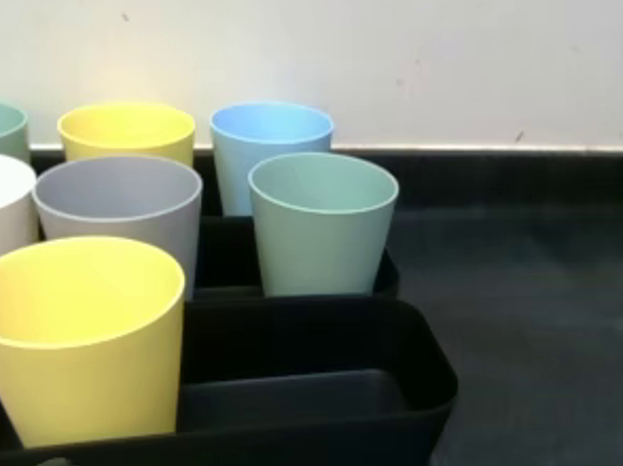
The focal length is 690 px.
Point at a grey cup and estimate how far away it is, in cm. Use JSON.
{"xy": [130, 198], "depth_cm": 35.0}
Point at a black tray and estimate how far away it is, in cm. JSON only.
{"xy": [318, 390], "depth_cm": 34.9}
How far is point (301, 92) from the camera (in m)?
0.483
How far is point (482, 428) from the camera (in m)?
0.345
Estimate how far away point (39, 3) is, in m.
0.410
